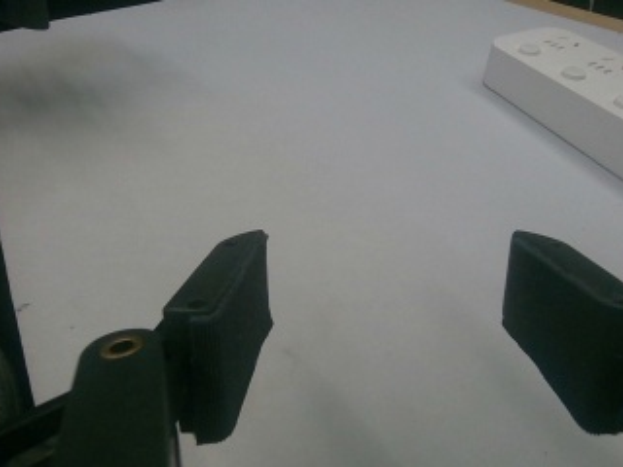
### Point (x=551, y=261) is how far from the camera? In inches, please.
3.2 in

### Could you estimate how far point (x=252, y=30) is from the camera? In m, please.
0.425 m

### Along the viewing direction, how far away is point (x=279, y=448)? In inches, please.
5.7 in

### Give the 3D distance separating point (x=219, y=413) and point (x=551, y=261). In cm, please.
6.9 cm

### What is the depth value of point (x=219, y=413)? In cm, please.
7.1 cm

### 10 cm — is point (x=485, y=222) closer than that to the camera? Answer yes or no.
no

